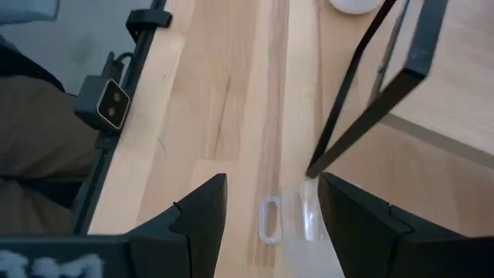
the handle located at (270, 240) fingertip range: 6 inches
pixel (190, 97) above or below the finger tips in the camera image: above
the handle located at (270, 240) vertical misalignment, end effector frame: 5 inches down
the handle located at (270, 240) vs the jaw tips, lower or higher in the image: lower
